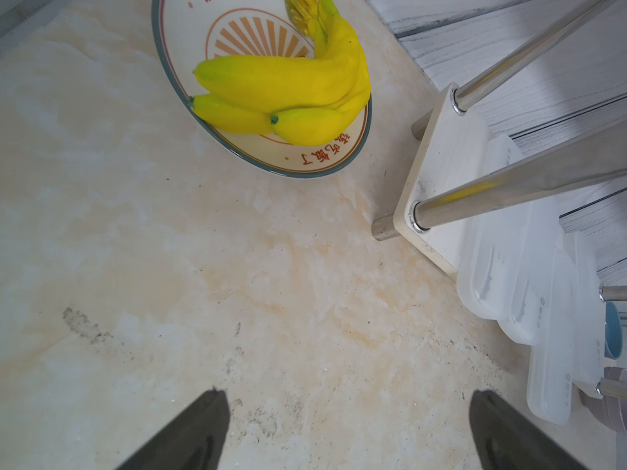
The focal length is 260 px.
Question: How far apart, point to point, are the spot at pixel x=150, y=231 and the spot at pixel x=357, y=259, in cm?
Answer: 18.4 cm

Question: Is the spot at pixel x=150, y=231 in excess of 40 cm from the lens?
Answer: nope

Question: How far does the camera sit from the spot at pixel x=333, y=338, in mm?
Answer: 252 mm

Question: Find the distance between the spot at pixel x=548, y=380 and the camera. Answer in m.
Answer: 0.274 m

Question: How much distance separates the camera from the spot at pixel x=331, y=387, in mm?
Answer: 243 mm

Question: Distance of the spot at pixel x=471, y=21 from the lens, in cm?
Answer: 33.3 cm

